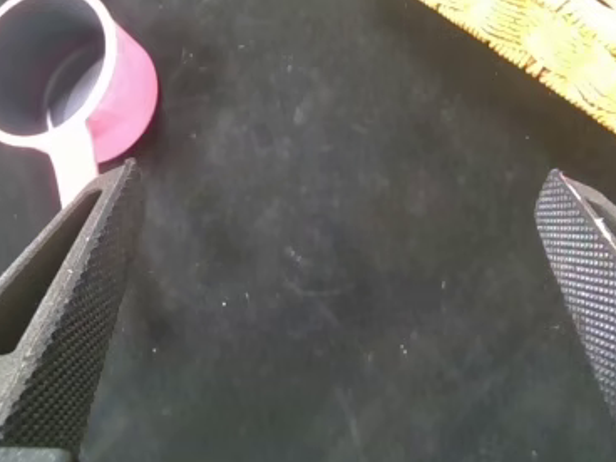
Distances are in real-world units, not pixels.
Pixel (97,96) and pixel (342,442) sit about 0.203 m from each other.
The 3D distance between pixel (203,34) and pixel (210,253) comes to 0.129 m.
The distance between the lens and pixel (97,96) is 0.261 m.
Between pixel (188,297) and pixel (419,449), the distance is 0.136 m.
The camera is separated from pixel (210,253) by 0.290 m.
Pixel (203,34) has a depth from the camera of 0.312 m.
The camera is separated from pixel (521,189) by 0.255 m.
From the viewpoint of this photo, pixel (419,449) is 0.249 m away.
